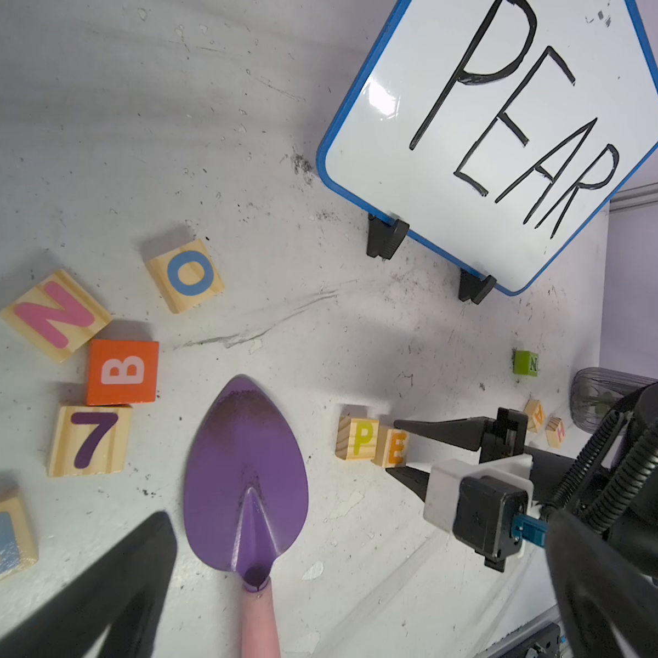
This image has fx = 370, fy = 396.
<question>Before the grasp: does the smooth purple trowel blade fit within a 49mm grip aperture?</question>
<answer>nope</answer>
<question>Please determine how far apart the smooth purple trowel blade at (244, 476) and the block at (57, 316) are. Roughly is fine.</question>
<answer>120mm</answer>
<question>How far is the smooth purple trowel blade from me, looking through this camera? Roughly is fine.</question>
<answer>215mm</answer>
